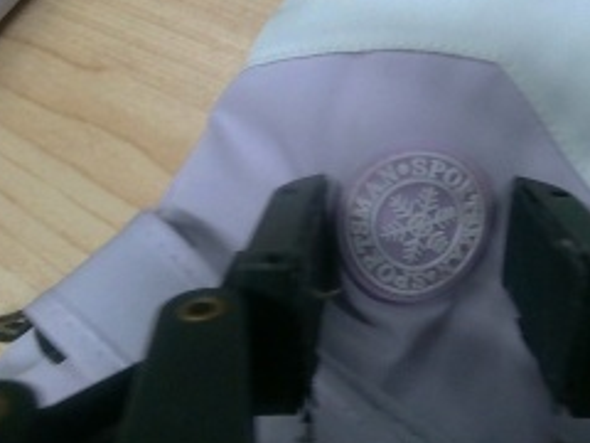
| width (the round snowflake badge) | 0.026m |
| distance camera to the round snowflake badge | 0.095m |
